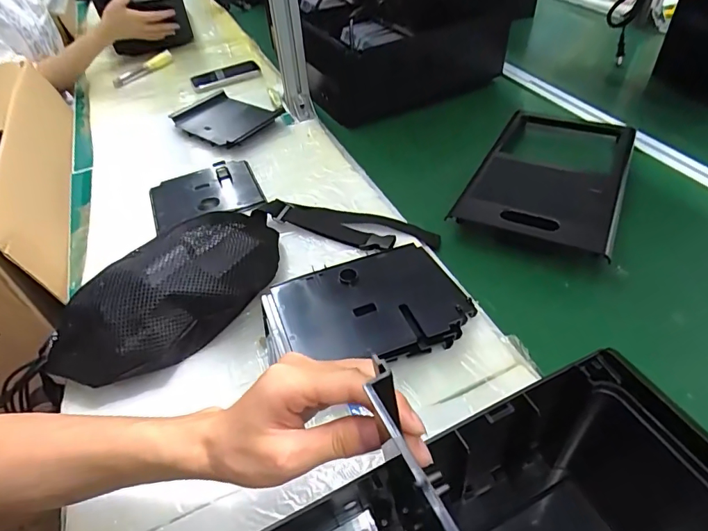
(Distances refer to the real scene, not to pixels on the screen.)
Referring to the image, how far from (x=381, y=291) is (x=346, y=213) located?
190 millimetres

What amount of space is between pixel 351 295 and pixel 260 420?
24.2 cm

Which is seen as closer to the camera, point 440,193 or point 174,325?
point 174,325

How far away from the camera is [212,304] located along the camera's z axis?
466mm

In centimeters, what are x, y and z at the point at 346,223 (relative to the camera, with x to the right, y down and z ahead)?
(-1.0, -5.6, 61.0)

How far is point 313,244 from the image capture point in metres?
0.59

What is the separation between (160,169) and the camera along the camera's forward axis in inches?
39.99

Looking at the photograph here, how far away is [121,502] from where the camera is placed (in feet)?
1.28

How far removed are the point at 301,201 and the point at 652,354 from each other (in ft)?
1.52

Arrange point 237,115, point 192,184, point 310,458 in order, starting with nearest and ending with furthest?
1. point 310,458
2. point 192,184
3. point 237,115

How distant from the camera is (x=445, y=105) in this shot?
2.909 ft

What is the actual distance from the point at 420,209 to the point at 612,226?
0.55m

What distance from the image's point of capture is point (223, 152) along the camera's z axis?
31.28 inches

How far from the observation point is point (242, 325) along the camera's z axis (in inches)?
19.65

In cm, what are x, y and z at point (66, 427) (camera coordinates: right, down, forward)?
(-19.5, 11.0, 31.1)

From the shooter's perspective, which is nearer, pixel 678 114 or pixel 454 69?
pixel 454 69

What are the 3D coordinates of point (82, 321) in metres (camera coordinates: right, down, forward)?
(-0.264, 0.054, 0.446)

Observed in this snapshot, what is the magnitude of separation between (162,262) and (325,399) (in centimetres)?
32.4

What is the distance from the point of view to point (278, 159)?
0.74m

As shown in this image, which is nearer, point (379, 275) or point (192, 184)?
point (379, 275)

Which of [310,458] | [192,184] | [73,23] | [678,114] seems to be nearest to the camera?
[310,458]

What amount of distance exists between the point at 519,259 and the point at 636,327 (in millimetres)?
141

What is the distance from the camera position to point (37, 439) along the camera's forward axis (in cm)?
30.9
